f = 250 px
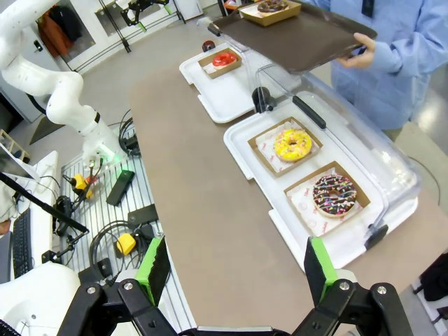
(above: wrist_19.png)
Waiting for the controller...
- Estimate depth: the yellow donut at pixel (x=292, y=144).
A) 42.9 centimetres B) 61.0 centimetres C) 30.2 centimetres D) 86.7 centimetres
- B
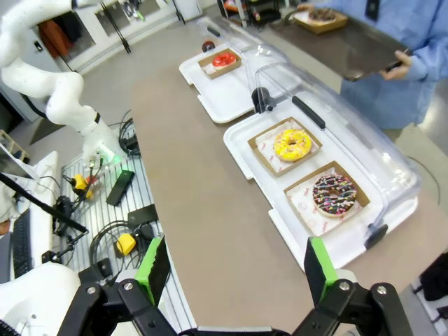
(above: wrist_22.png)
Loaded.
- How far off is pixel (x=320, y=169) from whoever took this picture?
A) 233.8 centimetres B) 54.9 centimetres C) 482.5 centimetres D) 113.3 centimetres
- B
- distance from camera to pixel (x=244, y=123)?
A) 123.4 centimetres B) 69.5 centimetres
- B
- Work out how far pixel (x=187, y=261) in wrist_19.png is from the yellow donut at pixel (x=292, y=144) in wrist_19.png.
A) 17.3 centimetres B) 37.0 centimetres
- B
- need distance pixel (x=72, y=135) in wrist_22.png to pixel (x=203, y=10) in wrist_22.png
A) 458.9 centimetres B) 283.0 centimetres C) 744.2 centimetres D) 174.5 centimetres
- B
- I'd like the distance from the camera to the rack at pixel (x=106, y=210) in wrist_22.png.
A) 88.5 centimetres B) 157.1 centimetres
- A
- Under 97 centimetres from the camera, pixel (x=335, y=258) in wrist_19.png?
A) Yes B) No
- A
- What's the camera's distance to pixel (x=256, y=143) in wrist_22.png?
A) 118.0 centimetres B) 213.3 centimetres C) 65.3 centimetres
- C
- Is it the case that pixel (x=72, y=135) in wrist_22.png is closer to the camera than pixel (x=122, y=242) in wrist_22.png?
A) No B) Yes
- A
